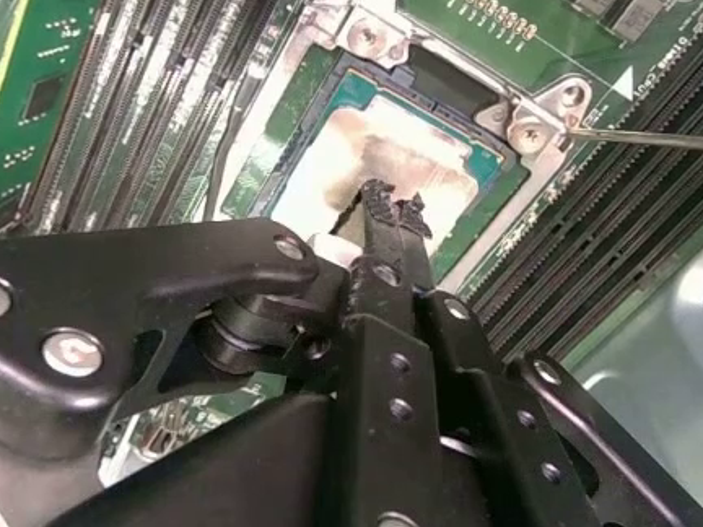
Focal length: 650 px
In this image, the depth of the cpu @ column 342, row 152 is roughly 15.8 cm.
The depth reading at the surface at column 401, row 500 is 6.7 cm.
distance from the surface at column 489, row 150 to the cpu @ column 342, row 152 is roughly 3.6 cm
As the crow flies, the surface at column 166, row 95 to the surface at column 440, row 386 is 9.8 cm.
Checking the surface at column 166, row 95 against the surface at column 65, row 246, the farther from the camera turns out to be the surface at column 166, row 95.
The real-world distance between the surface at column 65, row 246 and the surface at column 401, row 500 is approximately 5.3 cm.
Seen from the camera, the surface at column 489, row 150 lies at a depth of 16.2 cm.
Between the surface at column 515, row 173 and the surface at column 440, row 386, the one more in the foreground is the surface at column 440, row 386.
